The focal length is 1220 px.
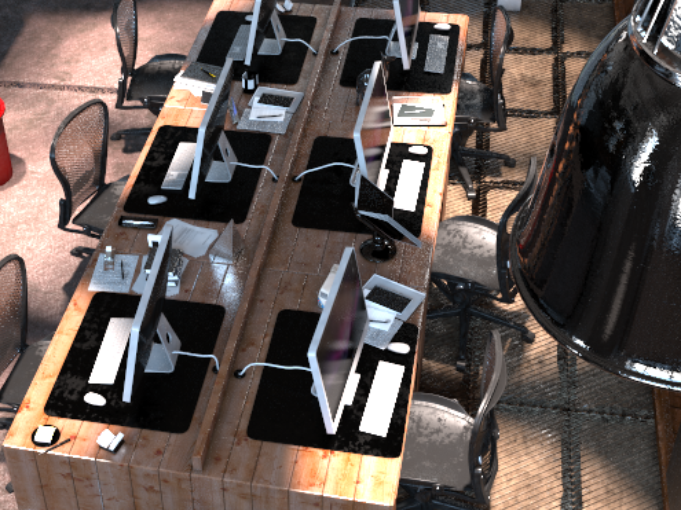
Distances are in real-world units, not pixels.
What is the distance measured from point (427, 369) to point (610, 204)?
17.9ft

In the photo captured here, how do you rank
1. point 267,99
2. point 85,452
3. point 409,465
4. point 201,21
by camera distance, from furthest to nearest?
point 201,21
point 267,99
point 409,465
point 85,452

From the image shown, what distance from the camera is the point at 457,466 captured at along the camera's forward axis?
566 cm

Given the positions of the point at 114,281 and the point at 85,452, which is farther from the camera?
the point at 114,281

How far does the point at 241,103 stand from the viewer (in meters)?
7.40

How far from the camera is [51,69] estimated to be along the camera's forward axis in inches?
357

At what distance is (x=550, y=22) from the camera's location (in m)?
9.61

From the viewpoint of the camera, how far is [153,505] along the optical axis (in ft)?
17.8

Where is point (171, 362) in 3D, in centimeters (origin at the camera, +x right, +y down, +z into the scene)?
(-79, 50, 563)

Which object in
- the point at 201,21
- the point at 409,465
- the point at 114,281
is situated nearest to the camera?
the point at 409,465

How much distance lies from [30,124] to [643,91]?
7643 mm

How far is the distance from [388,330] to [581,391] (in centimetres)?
134

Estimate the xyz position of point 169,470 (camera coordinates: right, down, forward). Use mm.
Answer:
(-737, 934, 5242)

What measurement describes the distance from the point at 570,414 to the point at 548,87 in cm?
313

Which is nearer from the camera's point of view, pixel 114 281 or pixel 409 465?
pixel 409 465

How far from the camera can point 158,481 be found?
5299mm

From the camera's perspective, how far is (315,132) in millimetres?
7178

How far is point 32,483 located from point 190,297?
48.1 inches

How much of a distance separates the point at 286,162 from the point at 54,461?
2264 millimetres

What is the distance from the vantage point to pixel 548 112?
28.4 feet

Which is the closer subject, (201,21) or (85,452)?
(85,452)

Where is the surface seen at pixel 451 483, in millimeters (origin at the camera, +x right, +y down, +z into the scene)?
(494, 1023, 5561)

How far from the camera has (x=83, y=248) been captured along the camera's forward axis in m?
7.36
